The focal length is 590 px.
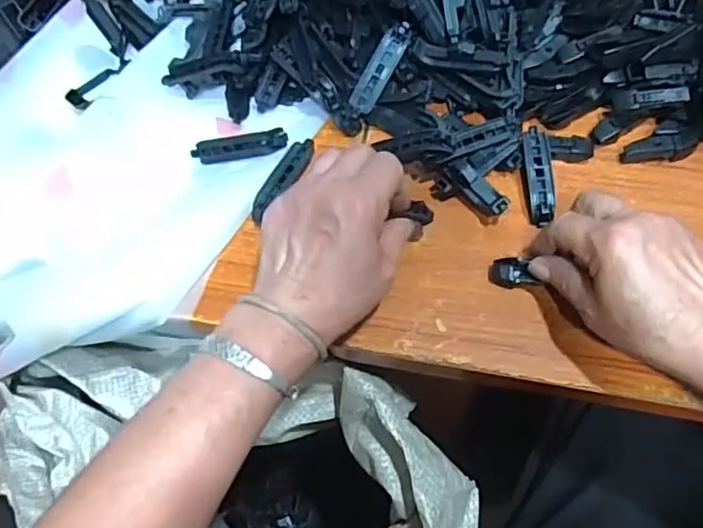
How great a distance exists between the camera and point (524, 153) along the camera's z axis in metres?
0.427

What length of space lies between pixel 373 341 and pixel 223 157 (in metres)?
0.192

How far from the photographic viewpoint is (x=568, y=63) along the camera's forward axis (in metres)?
0.444

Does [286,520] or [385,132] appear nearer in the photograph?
[385,132]

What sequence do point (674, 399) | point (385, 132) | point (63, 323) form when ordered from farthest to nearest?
point (385, 132) → point (63, 323) → point (674, 399)

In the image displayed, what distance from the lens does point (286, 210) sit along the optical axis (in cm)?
34.9

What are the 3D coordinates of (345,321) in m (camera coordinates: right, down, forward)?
(-0.003, 0.032, 0.336)

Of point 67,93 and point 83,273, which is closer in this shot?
point 83,273

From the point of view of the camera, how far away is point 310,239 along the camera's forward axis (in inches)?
13.20

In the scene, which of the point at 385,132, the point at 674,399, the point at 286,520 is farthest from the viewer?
the point at 286,520

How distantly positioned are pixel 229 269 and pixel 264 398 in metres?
0.145

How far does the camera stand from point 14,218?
442 millimetres

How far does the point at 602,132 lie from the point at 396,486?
0.304 meters

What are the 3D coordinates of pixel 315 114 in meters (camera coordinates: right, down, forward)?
(-0.029, -0.122, 0.480)

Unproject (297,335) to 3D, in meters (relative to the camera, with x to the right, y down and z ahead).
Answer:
(-0.029, 0.039, 0.325)

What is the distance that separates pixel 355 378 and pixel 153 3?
1.223 ft

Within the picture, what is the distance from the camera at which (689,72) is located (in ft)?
1.394

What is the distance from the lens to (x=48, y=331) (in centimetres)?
40.6

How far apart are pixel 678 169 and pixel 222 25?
38.3 cm

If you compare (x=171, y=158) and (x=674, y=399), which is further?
(x=171, y=158)

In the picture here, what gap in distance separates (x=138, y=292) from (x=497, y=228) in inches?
10.23

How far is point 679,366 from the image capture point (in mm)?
298

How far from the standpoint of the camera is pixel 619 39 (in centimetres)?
43.1
